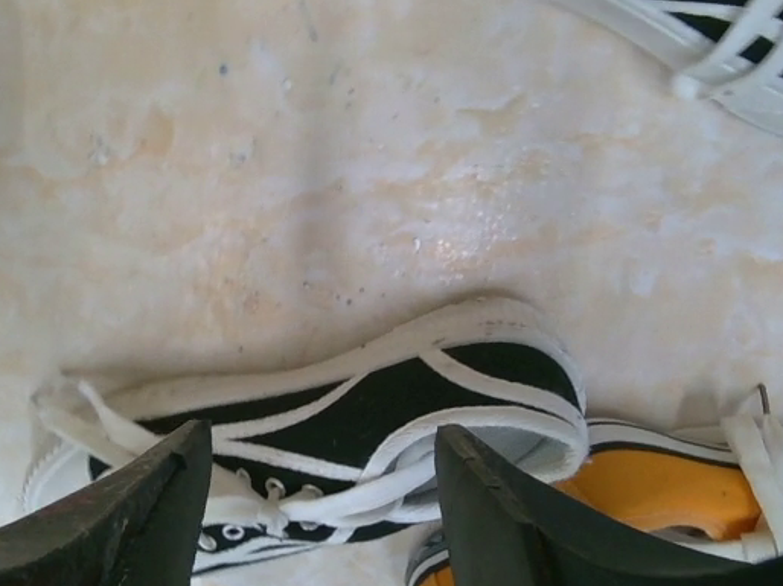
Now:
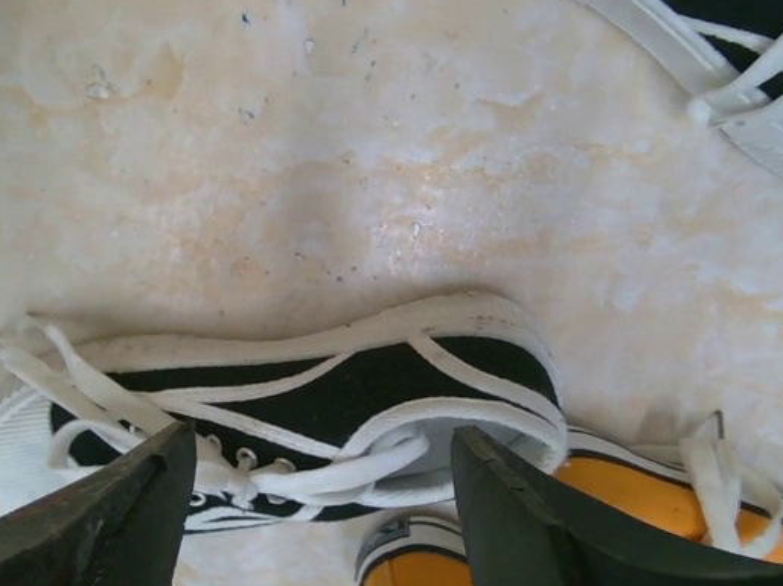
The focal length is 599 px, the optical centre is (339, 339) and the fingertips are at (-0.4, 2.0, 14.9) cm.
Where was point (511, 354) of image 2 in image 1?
[521, 356]
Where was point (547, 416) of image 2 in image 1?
[563, 414]
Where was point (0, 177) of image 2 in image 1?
[21, 250]
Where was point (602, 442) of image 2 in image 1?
[638, 431]
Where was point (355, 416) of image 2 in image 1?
[372, 436]
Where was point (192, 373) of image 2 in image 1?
[216, 412]
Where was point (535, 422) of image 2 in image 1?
[551, 422]
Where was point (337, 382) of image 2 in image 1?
[352, 405]
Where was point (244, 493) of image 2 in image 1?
[275, 523]
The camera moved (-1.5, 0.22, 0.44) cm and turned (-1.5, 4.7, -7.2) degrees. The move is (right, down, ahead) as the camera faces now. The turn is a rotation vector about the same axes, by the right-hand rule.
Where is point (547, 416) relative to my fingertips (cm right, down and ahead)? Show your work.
Match in image 1: (563, 414)
Lens distortion: small
With the camera's turn undone = (563, 414) rotated by (1.5, -4.7, 7.2) degrees = (498, 420)
Parallax in x = 498 − 547 = -49 px
Pixels from centre = 498 − 339 = 159 px
Depth = (focal length × move right − pixels from centre × move ahead) ÷ parallax = (599 × (-1.5) − 159 × 0.44) ÷ (-49) = (-898.5 − 69.96) ÷ (-49) = -968.46 ÷ (-49) = 19.8 cm
Right of the camera = (x − centre x) × depth ÷ focal length = (547 − 339) × 19.8 ÷ 599 = 6.9 cm
Down from the camera = (y − centre y) × depth ÷ focal length = (416 − 339) × 19.8 ÷ 599 = 2.5 cm
Offset = (right, down, depth) − fingertips = (6.9, 2.5, 19.8) − (-0.4, 2.0, 14.9) = (7.3, 0.5, 4.9) cm
Would the fingertips close on that exact spot? no
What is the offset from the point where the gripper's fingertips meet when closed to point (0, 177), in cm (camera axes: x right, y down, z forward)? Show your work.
Match in image 1: (21, 250)
Lens distortion: small
With the camera's turn undone = (21, 250) rotated by (1.5, -4.7, 7.2) degrees = (-31, 185)
Parallax in x = -31 − 0 = -31 px
Pixels from centre = -31 − 339 = -370 px
Depth = (focal length × move right − pixels from centre × move ahead) ÷ parallax = (599 × (-1.5) − (-370) × 0.44) ÷ (-31) = (-898.5 − (-162.8)) ÷ (-31) = -735.7 ÷ (-31) = 23.7 cm
Right of the camera ≈ -13.6 cm
Down from the camera ≈ -6.5 cm
Offset = (right, down, depth) − fingertips = (-13.6, -6.5, 23.7) − (-0.4, 2.0, 14.9) = (-13.2, -8.5, 8.8) cm
Would the fingertips close on that exact spot? no
